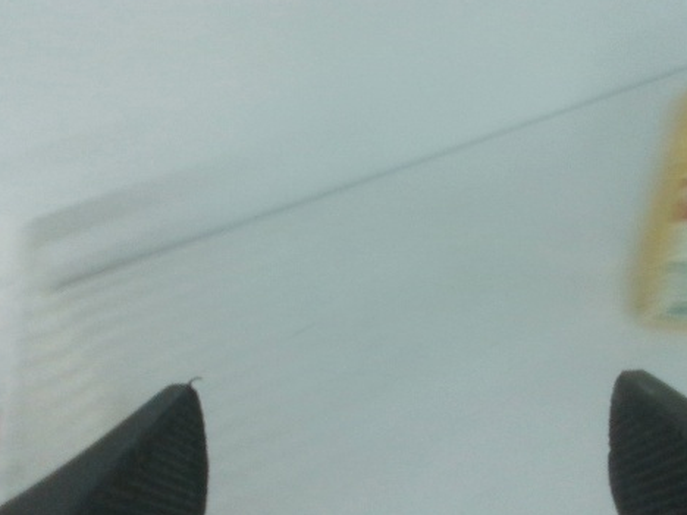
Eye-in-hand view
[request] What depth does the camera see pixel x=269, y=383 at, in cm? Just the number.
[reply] 42.2
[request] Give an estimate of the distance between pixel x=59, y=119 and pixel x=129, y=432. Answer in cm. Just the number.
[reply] 38.6
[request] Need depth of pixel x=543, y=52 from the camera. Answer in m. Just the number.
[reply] 0.494
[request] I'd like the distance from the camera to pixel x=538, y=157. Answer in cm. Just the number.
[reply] 50.9
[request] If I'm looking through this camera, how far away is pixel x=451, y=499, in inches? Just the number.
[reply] 13.7
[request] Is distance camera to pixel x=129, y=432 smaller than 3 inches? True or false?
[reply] false
